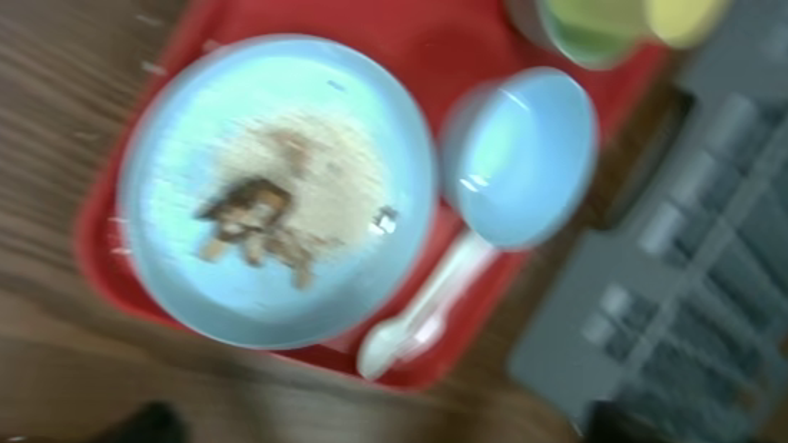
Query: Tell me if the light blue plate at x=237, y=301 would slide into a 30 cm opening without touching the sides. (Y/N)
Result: Y
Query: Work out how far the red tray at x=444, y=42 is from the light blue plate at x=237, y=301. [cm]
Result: ~20.9 cm
